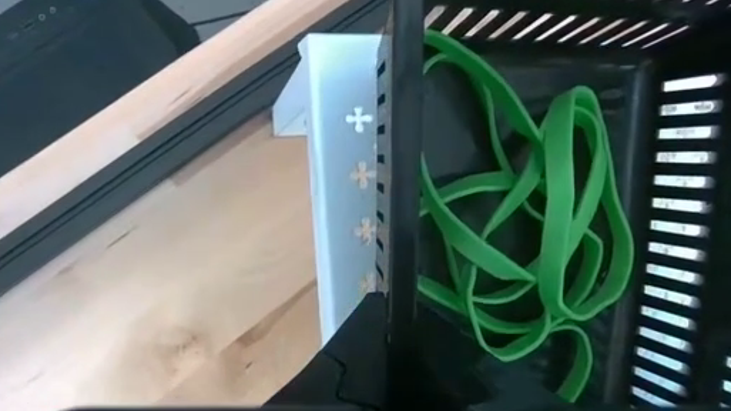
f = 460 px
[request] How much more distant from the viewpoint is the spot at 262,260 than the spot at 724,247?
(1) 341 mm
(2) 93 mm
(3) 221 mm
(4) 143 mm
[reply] (2) 93 mm
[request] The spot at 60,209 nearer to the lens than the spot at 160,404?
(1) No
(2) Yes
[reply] (2) Yes
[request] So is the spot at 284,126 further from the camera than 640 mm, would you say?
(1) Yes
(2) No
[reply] (2) No
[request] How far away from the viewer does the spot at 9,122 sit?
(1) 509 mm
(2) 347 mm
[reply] (1) 509 mm
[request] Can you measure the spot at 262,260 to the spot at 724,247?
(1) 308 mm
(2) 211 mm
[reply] (2) 211 mm
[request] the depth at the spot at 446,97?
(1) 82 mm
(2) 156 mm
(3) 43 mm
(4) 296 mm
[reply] (2) 156 mm
